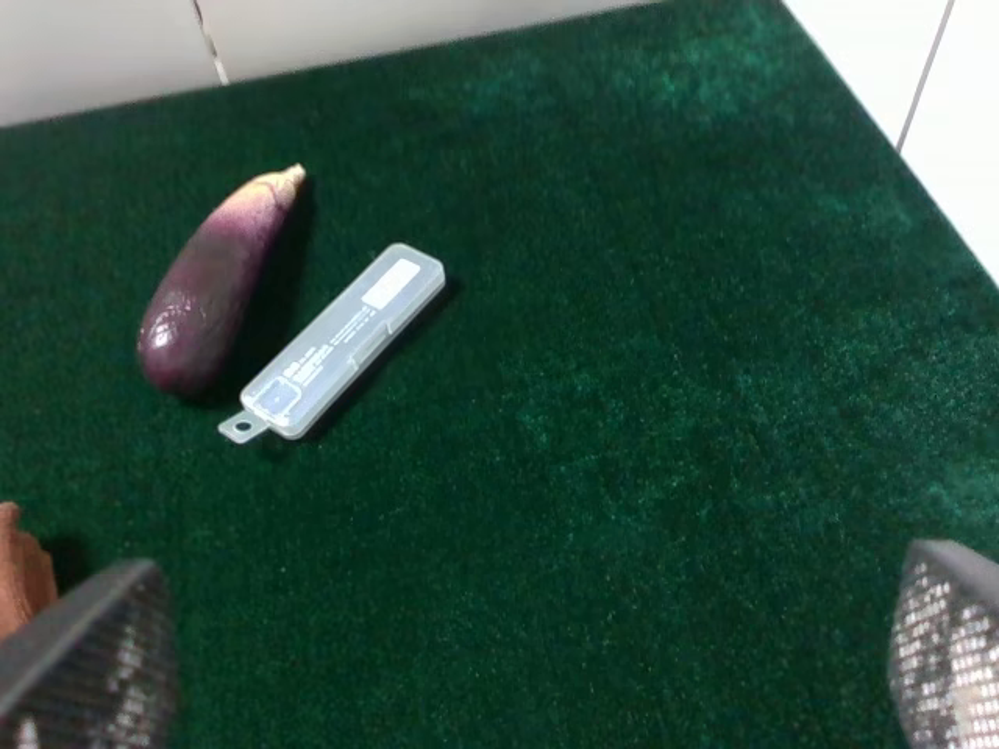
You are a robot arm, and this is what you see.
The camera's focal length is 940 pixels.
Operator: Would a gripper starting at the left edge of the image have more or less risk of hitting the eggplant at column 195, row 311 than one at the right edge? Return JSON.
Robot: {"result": "more"}
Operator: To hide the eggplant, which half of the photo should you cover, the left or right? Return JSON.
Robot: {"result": "left"}
